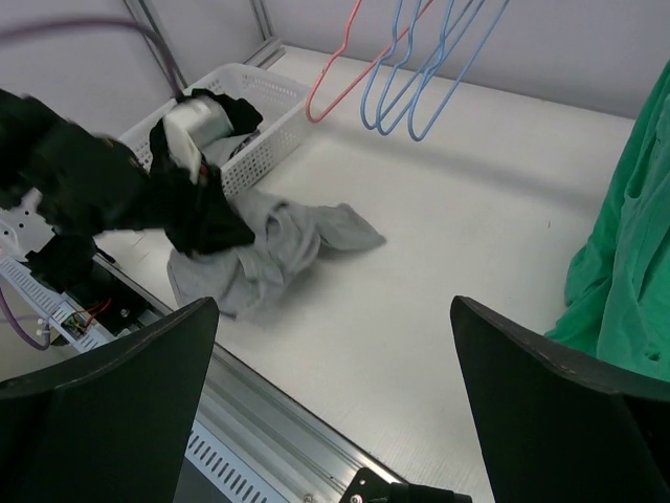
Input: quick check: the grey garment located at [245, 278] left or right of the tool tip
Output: Left
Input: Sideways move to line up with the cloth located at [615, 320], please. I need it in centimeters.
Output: 22.3cm right
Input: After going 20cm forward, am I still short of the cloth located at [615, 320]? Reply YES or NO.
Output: NO
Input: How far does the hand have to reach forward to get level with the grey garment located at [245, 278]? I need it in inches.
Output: 7.8in
